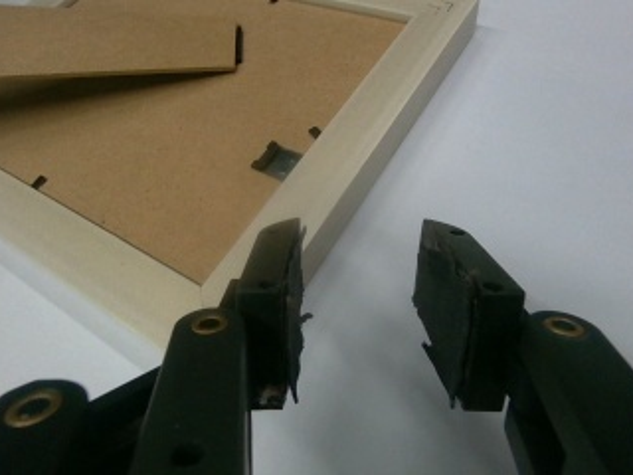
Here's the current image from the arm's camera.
Depth of point (285,274) from the viewer?
The depth at point (285,274) is 3.1 inches.
Has point (521,365) got more than 4.6 inches of space between it and the camera? Yes or no?
no
Report the depth value at point (592,347).
Point (592,347) has a depth from the camera of 2.4 inches.
I want to know how far point (289,382) is from point (592,347).
As the crow flies, point (289,382) to point (592,347) is 1.9 inches.
If I'm looking through this camera, how far away is point (182,309)?
As far as I can tell, point (182,309) is 4.8 inches from the camera.
Tell me which of point (46,303) and point (289,382) sits nearer to the lens.
Between point (46,303) and point (289,382), the one more in the foreground is point (289,382).
